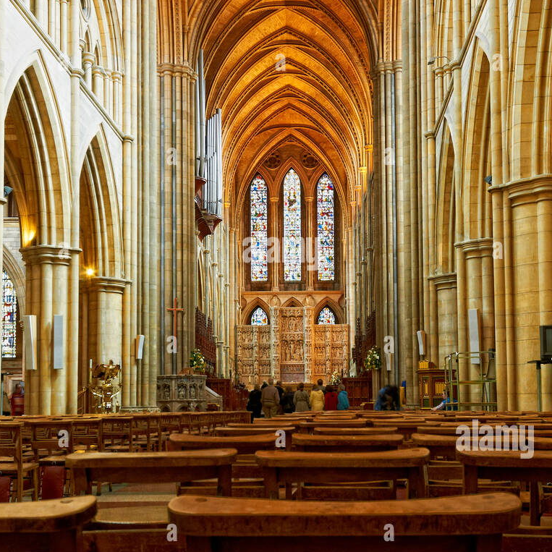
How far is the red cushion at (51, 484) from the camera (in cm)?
528.1
